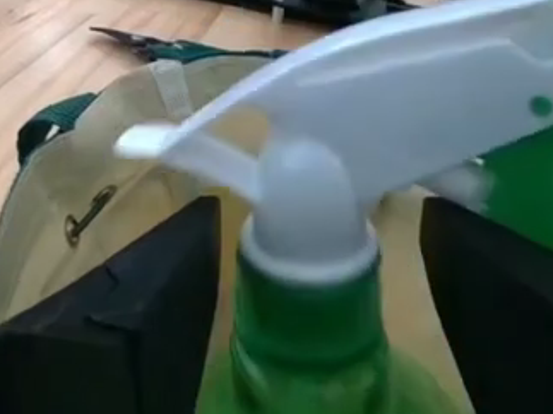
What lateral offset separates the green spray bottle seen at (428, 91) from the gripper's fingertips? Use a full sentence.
To line the gripper up with the green spray bottle seen at (428, 91), it needs to move 0.015 m to the right.
